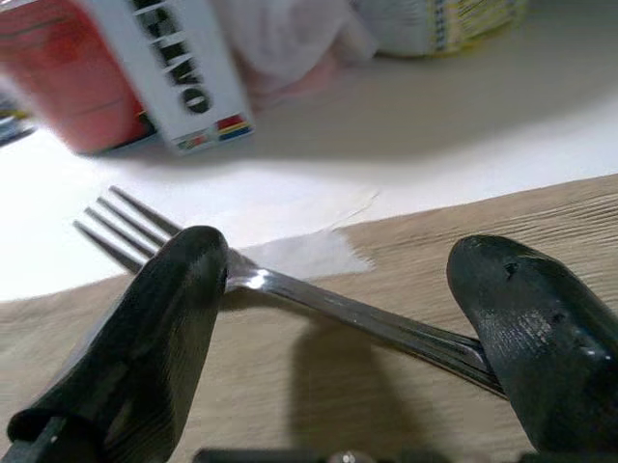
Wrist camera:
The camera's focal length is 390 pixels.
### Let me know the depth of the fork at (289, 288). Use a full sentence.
In camera coordinates, the fork at (289, 288) has a depth of 12.2 centimetres.

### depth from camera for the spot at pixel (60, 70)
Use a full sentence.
Relative to the camera, the spot at pixel (60, 70) sits at a depth of 19.8 centimetres.

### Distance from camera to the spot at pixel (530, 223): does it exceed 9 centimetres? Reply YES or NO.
YES

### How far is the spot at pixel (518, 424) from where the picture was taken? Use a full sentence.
The distance from the camera to the spot at pixel (518, 424) is 8.1 centimetres.

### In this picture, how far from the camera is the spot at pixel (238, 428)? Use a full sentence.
The depth of the spot at pixel (238, 428) is 9.5 centimetres.

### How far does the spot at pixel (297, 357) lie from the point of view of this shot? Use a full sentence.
The distance between the lens and the spot at pixel (297, 357) is 10.5 centimetres.

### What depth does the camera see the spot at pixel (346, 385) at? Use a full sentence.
The estimated depth of the spot at pixel (346, 385) from the camera is 9.7 centimetres.

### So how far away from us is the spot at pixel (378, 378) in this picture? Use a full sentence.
From the viewpoint of this photo, the spot at pixel (378, 378) is 9.6 centimetres away.

